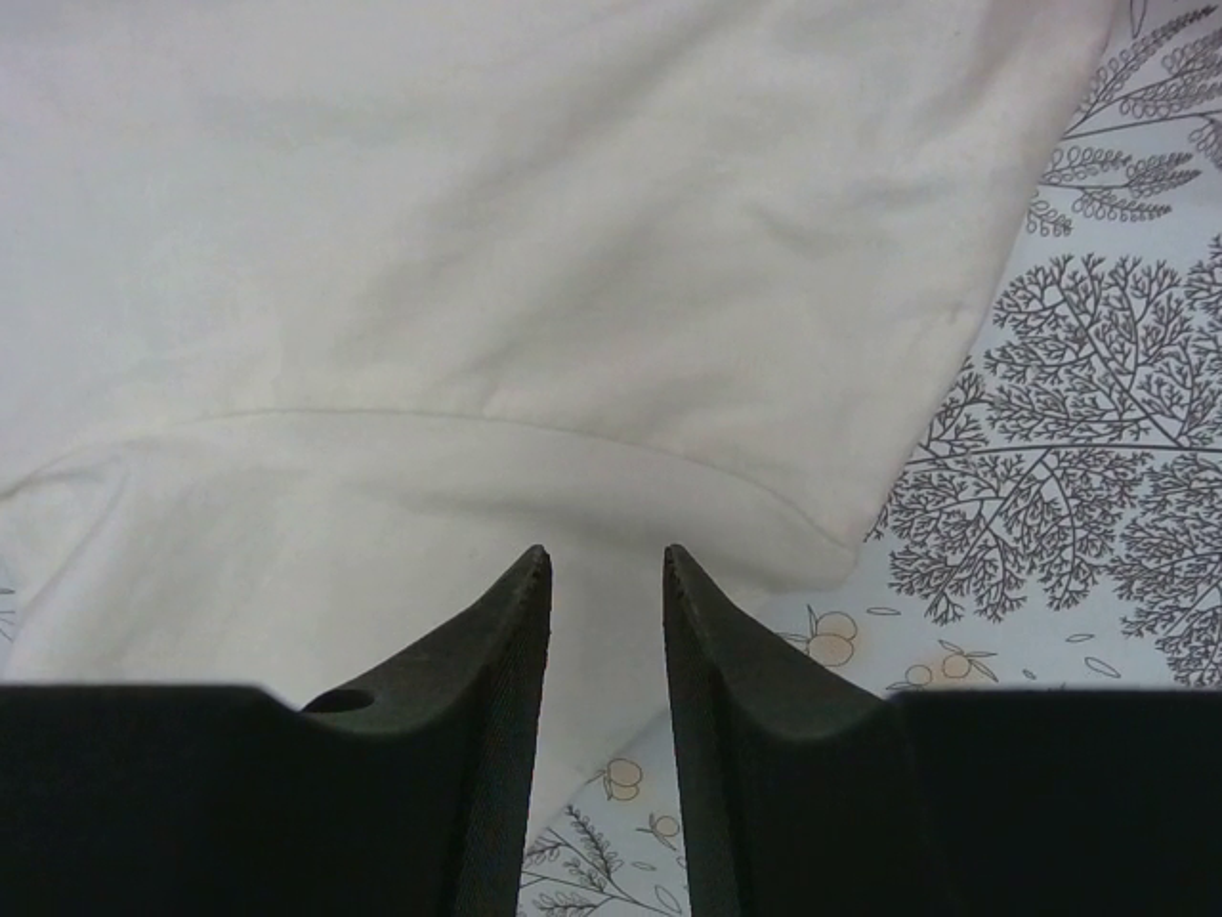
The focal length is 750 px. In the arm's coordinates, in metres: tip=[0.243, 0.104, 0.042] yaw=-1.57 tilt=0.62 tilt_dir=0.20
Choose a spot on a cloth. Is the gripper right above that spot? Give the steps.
Cloth: pixel (392, 295)
Where the gripper would land: (626, 511)
Error right in the picture ≈ -0.055 m
Error up in the picture ≈ 0.051 m
Picture right, in the arm's axes = (cos(yaw), sin(yaw)) = (cos(-1.57), sin(-1.57)) = (0.001, -1.000)
Picture up, in the arm's axes = (-sin(yaw), cos(yaw)) = (1.000, 0.001)
Move = error right * picture right + error up * picture up = -0.055 * (0.001, -1.000) + 0.051 * (1.000, 0.001) = (0.051, 0.055) m
New position = tip + move = (0.243, 0.104) + (0.051, 0.055) = (0.294, 0.159) m
Distance to move = sqrt(0.051^2 + 0.055^2) = 0.075 m
Lined up (within 0.02 m)? 0.075 >= 0.02, so no
